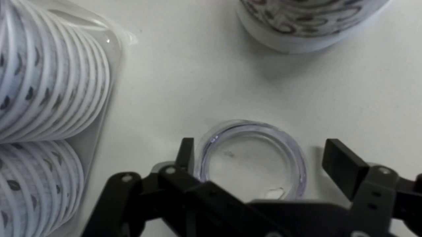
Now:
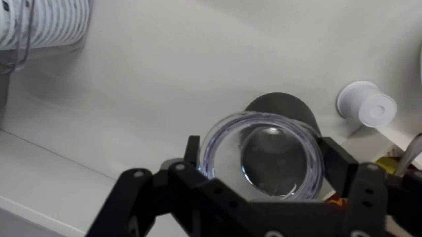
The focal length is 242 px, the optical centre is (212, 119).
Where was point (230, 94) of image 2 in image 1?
out of view
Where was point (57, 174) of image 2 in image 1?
out of view
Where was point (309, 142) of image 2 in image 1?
moved
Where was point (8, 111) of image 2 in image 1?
out of view
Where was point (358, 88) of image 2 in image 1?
out of view
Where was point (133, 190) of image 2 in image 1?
on the gripper
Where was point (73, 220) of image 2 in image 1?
out of view
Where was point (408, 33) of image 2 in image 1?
out of view
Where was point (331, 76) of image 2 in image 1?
out of view
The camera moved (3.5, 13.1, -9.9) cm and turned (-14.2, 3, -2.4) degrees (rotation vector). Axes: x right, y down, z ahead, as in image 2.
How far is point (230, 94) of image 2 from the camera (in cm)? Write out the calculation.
Match in image 1: out of view, so can't triangulate
Depth by eye ≈ 32.1 cm
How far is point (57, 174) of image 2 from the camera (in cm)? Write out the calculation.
Match in image 1: out of view, so can't triangulate
Depth by eye ≈ 37.1 cm
